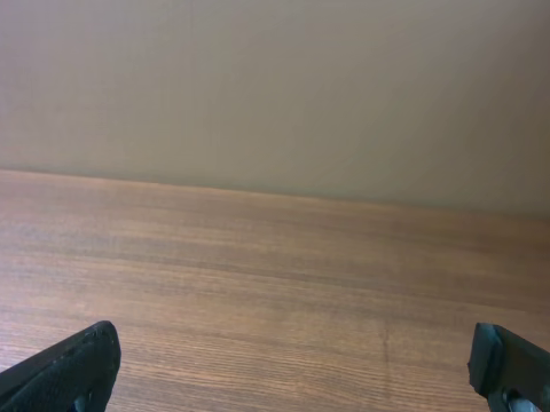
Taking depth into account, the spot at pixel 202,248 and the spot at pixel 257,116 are ten inches apart.
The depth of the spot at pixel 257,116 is twenty-four inches.
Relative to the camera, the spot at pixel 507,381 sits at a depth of three inches.
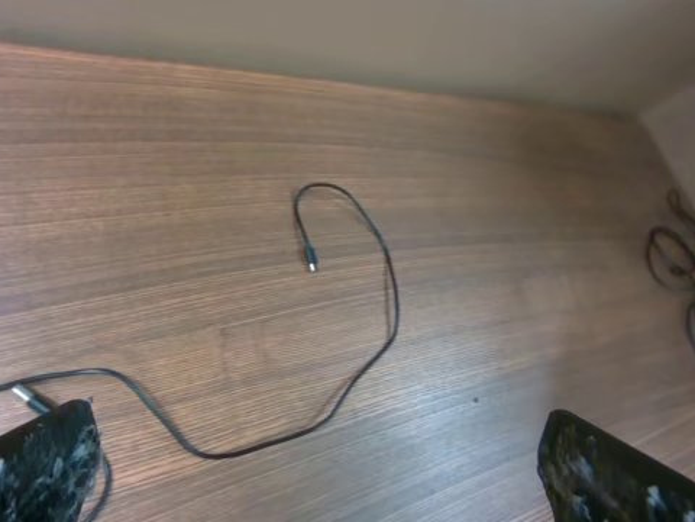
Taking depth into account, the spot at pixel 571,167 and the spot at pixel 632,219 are six inches apart.
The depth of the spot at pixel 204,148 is eighteen inches.
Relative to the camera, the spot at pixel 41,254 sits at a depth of thirteen inches.
